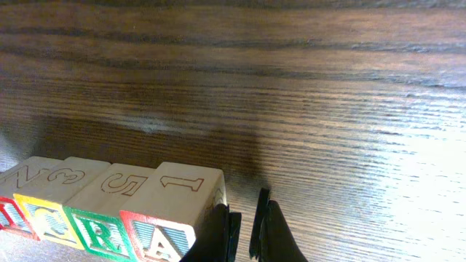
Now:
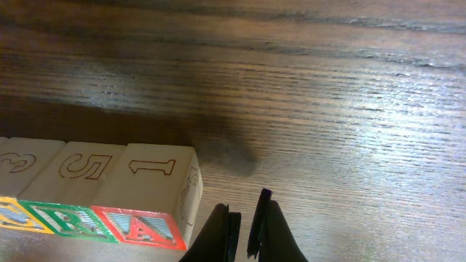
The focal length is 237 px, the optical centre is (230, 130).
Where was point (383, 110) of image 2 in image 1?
[401, 134]
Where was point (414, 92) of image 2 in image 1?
[431, 113]
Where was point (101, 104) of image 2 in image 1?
[139, 126]
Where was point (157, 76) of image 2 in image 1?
[186, 100]
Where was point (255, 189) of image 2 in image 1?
hidden
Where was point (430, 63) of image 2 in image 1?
[440, 83]
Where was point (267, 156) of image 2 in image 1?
[285, 183]
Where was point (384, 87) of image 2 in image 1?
[397, 109]
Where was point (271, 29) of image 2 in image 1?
[281, 57]
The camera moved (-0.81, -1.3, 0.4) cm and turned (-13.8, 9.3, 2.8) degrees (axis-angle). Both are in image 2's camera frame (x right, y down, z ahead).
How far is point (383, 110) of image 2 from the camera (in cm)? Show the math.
Match in image 1: (401, 134)
Lens distortion: small
With the camera's turn undone = (401, 134) rotated by (13.8, -9.3, -2.8) degrees = (351, 71)
Parallax in y = 71 - 110 = -39 px
Pixels from centre = 71 - 130 = -59 px
Depth = (focal length × move down - pixels from centre × move ahead) / parallax = (237 × (-1.3) - (-59) × 0.4) / (-39) = (-308.1 - (-23.6)) / (-39) = -284.5 / (-39) = 7.3 cm
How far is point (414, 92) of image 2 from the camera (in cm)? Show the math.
Match in image 1: (431, 113)
Lens distortion: small
With the camera's turn undone = (431, 113) rotated by (13.8, -9.3, -2.8) degrees = (378, 50)
Parallax in y = 50 - 92 = -42 px
Pixels from centre = 50 - 130 = -80 px
Depth = (focal length × move down - pixels from centre × move ahead) / parallax = (237 × (-1.3) - (-80) × 0.4) / (-42) = (-308.1 - (-32)) / (-42) = -276.1 / (-42) = 6.6 cm
